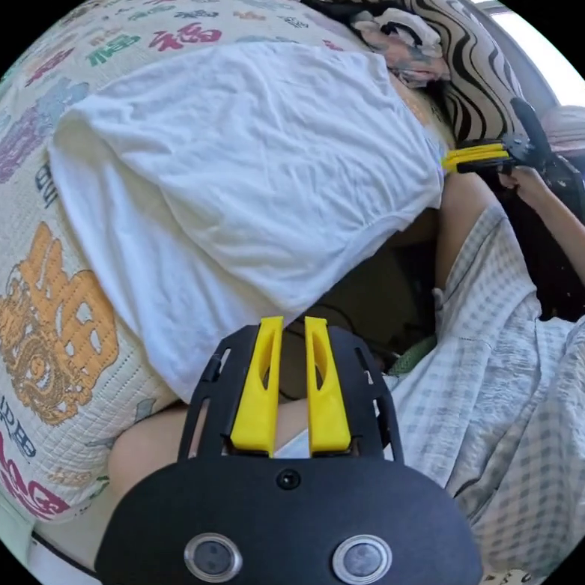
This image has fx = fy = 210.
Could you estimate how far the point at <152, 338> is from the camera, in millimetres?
141
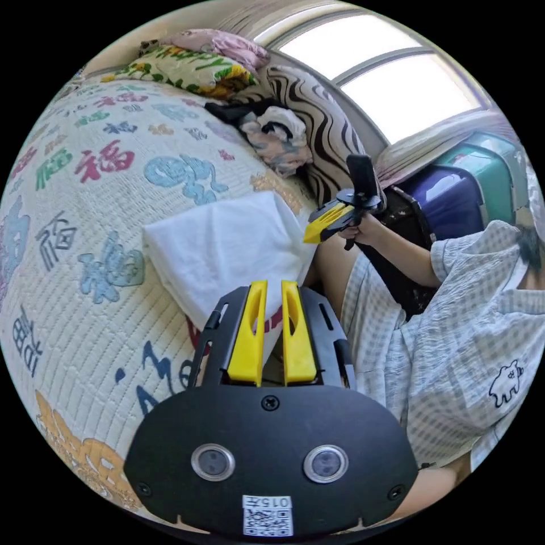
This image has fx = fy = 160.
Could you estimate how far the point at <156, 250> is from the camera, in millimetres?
149
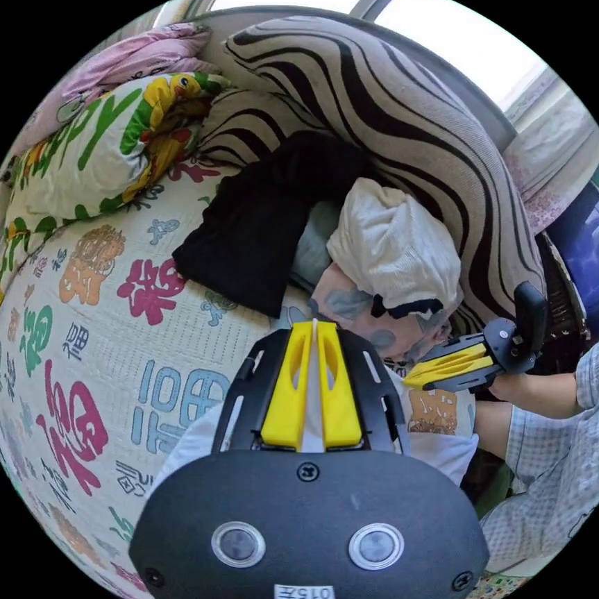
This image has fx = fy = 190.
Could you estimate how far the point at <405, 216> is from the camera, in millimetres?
178
